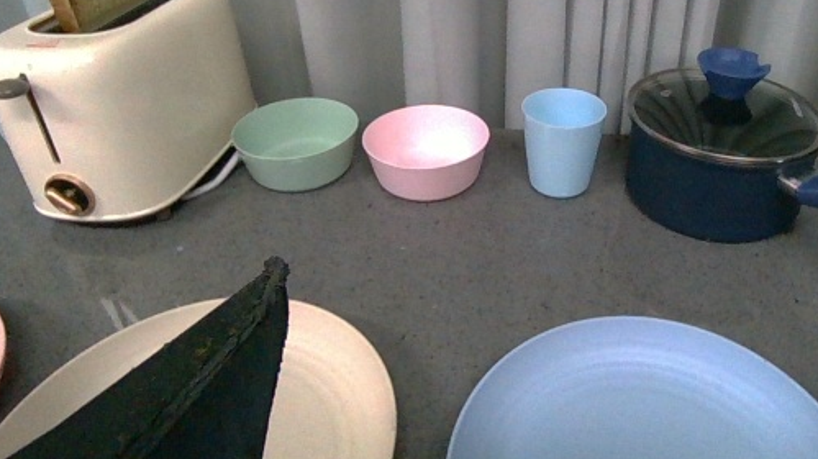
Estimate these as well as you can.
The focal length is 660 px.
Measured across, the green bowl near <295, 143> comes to 11 centimetres.
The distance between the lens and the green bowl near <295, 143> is 66 centimetres.
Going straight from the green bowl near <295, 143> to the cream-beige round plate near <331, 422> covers 34 centimetres.
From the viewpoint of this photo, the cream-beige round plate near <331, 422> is 38 centimetres away.
